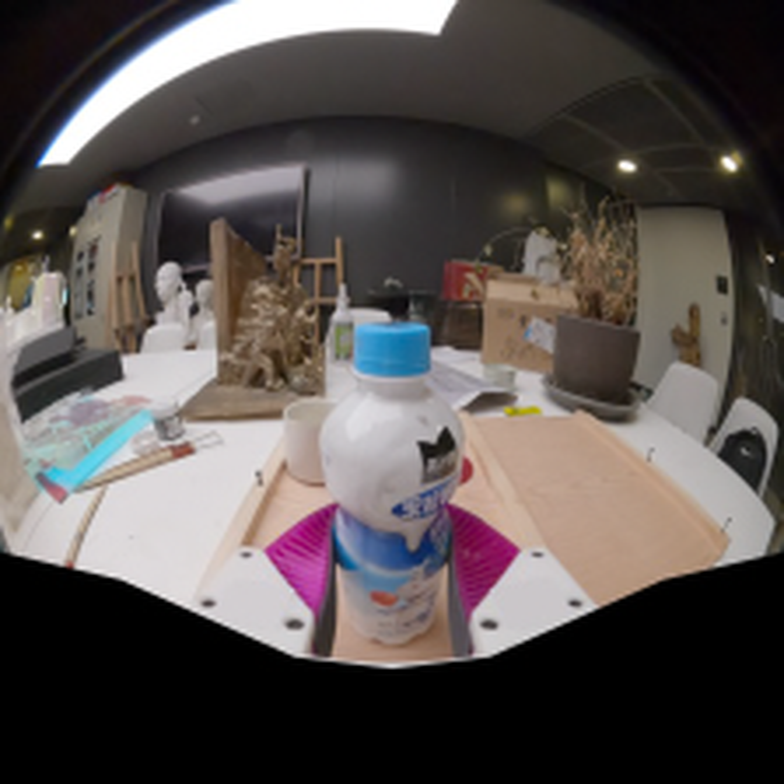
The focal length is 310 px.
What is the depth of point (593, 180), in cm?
244.3
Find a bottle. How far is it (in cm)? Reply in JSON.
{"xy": [393, 449], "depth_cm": 9.5}
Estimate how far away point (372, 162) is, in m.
2.102
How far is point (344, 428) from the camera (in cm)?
10.2
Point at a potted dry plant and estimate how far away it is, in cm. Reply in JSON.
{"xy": [593, 358], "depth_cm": 54.3}
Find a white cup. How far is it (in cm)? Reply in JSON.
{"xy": [309, 453], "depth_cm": 32.9}
